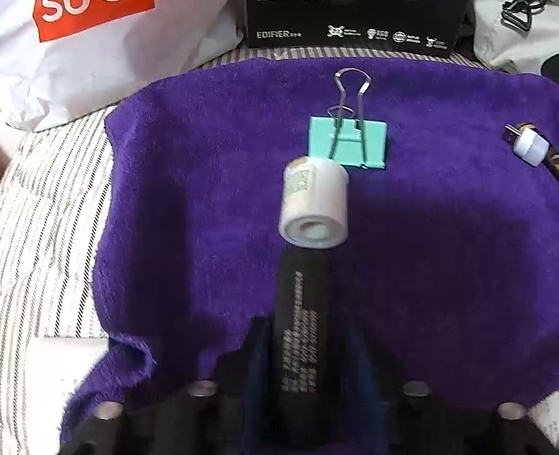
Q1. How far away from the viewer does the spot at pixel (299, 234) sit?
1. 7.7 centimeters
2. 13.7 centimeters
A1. 2. 13.7 centimeters

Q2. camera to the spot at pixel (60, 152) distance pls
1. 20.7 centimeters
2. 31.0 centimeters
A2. 1. 20.7 centimeters

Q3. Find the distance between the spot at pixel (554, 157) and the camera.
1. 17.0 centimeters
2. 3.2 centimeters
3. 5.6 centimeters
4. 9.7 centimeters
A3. 1. 17.0 centimeters

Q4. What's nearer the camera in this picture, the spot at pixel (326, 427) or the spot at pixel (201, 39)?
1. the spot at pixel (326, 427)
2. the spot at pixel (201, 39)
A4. 1. the spot at pixel (326, 427)

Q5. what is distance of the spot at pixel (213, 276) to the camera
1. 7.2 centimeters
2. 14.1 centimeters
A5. 2. 14.1 centimeters

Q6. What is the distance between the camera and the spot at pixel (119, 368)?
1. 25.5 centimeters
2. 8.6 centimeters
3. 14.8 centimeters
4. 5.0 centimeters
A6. 2. 8.6 centimeters

